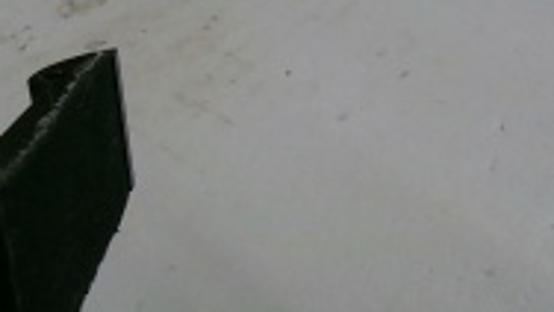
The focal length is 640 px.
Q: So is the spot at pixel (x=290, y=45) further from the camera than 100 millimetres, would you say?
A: yes
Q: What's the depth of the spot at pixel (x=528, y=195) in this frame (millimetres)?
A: around 201 millimetres
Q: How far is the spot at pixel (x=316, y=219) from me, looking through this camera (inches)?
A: around 7.9 inches
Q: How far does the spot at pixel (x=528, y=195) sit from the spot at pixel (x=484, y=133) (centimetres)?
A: around 2.9 centimetres
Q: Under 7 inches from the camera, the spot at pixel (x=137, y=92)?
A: no
